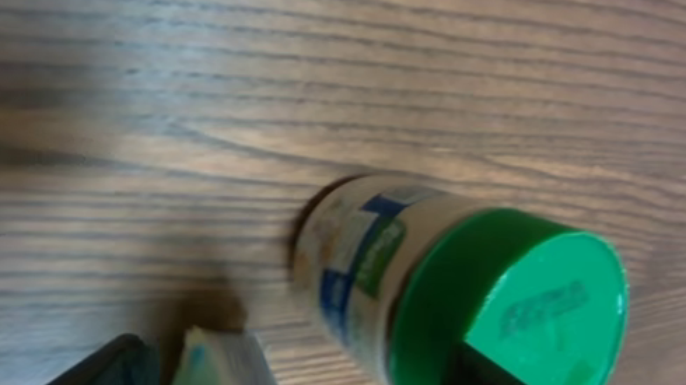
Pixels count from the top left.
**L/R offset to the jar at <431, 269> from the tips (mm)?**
35 mm to the right.

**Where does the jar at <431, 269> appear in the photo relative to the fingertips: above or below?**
Above.

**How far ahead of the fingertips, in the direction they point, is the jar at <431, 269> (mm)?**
23 mm.

